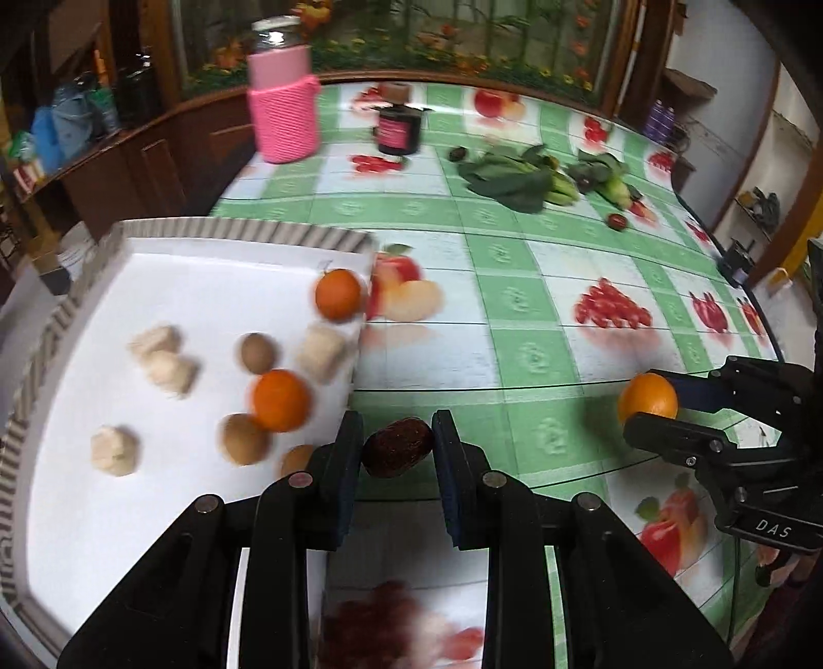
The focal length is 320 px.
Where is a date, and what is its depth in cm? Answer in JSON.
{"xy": [397, 446], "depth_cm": 11.0}
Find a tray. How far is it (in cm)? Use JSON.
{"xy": [242, 234], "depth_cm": 18.9}
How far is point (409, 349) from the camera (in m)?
0.19
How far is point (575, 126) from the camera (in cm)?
39.4
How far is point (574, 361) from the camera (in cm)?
18.9
